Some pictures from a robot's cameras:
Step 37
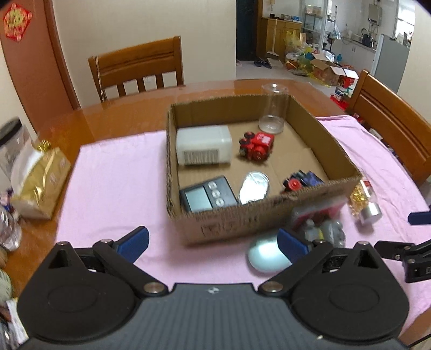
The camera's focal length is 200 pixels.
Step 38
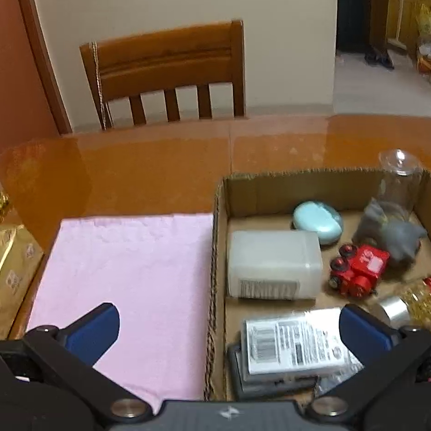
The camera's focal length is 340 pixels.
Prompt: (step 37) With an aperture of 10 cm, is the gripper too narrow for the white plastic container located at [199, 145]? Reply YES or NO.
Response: NO.

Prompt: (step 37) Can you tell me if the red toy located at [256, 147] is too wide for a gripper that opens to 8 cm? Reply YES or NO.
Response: NO.

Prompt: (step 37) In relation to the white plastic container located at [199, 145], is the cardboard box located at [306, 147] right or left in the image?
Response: Right.

